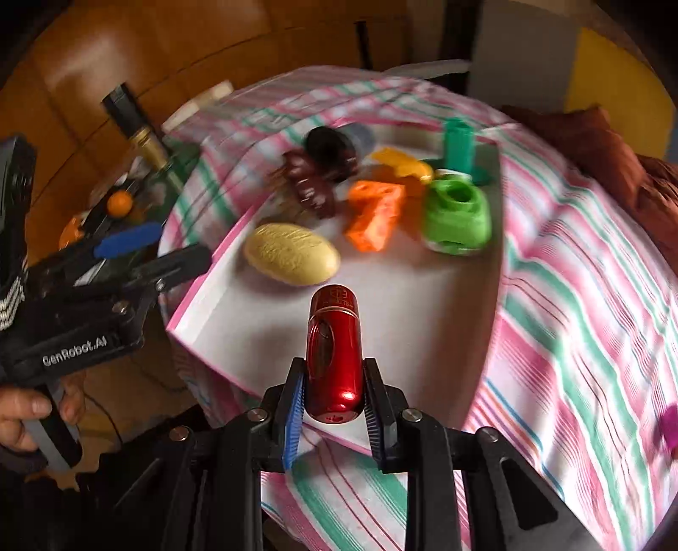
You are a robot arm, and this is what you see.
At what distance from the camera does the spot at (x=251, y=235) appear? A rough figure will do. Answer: 185 mm.
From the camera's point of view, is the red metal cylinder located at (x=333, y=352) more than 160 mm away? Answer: No.
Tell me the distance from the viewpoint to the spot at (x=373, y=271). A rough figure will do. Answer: 178 mm.
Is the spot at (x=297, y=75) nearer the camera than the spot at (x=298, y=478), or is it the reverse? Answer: The spot at (x=298, y=478).
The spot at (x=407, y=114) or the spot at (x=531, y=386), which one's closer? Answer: The spot at (x=531, y=386).
